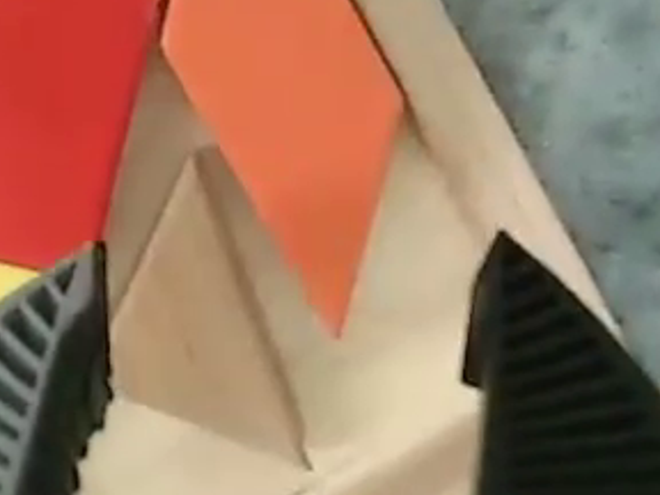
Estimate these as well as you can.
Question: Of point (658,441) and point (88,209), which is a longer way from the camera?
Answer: point (88,209)

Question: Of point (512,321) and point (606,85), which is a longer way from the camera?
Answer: point (606,85)

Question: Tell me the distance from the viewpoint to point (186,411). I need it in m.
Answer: approximately 0.147 m

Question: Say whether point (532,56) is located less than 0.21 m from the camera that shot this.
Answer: yes

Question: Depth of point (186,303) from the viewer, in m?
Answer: approximately 0.145 m

